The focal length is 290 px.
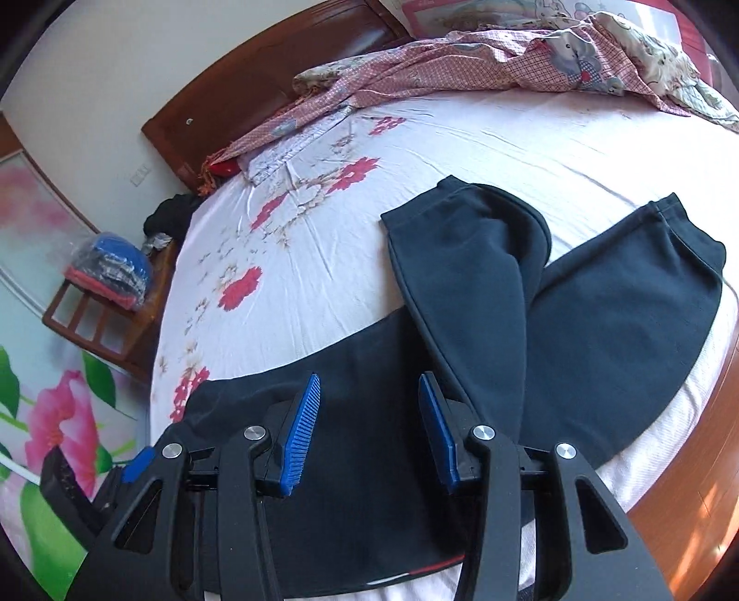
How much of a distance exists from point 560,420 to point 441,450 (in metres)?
0.137

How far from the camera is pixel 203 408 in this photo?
0.944 ft

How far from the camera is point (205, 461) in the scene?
0.221 feet

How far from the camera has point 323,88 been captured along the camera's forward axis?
1.059m

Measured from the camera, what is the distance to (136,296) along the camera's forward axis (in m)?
0.963

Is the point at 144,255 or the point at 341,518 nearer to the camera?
the point at 341,518

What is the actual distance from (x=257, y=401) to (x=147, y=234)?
1.686m

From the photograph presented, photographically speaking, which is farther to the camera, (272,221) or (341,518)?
(272,221)

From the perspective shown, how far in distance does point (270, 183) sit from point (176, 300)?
1.375 ft

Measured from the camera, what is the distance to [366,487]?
0.190 metres

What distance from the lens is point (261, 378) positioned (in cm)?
28.5

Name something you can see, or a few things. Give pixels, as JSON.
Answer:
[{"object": "pants", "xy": [623, 323]}]

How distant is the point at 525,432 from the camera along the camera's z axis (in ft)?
0.530

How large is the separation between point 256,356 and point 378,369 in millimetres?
190

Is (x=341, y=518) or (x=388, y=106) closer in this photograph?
(x=341, y=518)

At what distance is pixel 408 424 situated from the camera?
19.8 cm

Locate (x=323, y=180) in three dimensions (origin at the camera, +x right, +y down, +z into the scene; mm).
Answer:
(-98, -275, 554)

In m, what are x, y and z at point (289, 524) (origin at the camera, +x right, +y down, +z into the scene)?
(-0.070, 0.187, 0.192)
